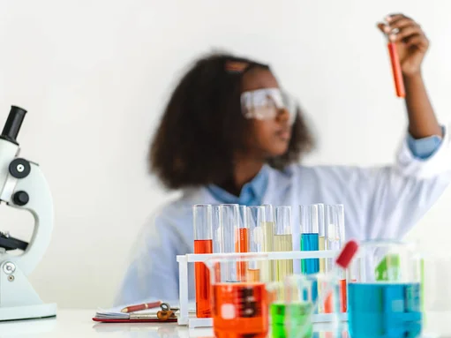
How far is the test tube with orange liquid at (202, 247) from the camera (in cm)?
172.7
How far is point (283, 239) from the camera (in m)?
1.76
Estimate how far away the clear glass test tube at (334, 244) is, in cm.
176.2
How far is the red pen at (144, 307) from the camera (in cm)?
189.4
